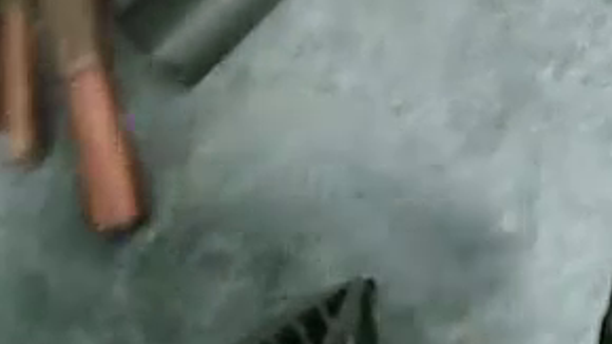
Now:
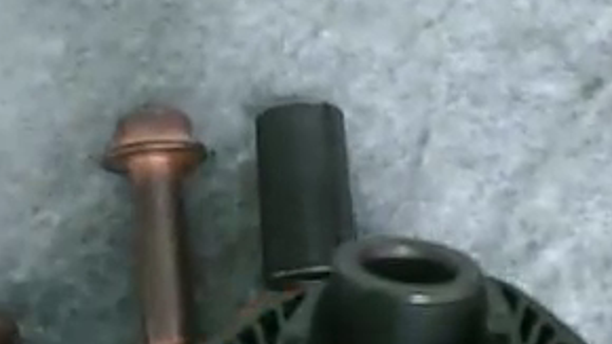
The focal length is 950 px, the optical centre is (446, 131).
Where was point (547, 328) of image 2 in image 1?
on the gripper
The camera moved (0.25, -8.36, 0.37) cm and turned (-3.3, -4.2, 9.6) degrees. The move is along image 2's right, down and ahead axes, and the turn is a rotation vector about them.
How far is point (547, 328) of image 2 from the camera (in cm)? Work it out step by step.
In image 1: it moves with the camera, so can't triangulate
Estimated depth: about 11.6 cm
